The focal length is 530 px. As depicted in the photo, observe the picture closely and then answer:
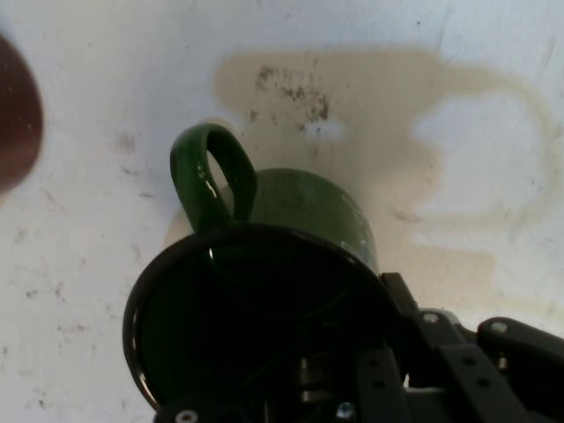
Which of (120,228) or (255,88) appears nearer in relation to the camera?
(255,88)

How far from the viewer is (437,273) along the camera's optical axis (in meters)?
0.246

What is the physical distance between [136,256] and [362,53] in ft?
0.476

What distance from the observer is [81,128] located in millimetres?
250

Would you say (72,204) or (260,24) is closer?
(260,24)

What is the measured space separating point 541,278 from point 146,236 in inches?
7.25

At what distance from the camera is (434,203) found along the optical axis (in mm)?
236

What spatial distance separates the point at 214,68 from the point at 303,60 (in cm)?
3.9

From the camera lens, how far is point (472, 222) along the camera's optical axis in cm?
23.7

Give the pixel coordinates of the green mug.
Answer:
[308, 207]

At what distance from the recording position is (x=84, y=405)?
0.991ft

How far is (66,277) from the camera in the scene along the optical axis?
0.276 metres

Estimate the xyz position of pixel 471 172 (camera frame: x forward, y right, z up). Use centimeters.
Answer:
(23.0, 8.1, 1.7)

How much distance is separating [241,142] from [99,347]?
0.460ft

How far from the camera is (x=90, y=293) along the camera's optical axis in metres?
0.277

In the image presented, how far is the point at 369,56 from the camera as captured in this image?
0.221 metres

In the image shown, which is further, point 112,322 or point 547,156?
point 112,322

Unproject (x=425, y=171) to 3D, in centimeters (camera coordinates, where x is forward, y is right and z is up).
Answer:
(23.2, 6.2, 1.7)
